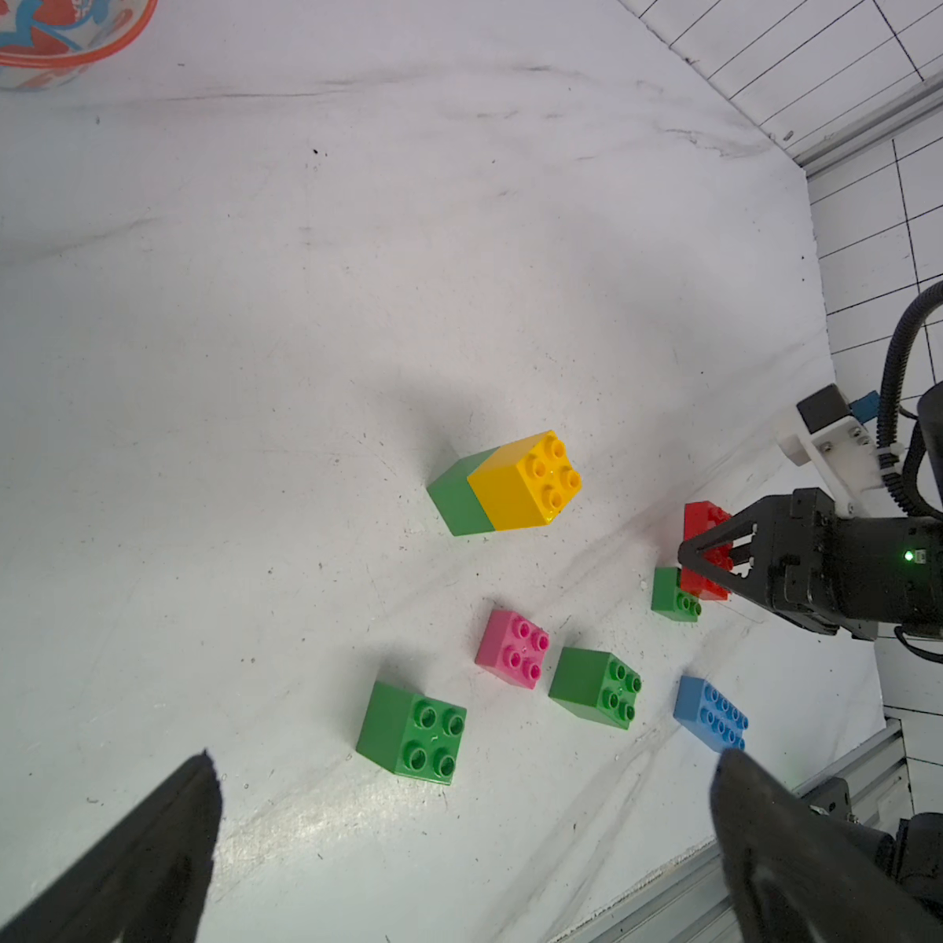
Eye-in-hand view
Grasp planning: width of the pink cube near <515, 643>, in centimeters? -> 3.6 centimeters
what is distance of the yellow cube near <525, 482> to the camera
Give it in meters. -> 0.240 meters
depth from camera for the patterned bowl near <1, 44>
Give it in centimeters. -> 20.2 centimeters
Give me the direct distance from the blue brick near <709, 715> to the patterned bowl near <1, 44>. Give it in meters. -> 0.522 meters
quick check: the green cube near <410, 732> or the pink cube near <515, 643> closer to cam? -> the green cube
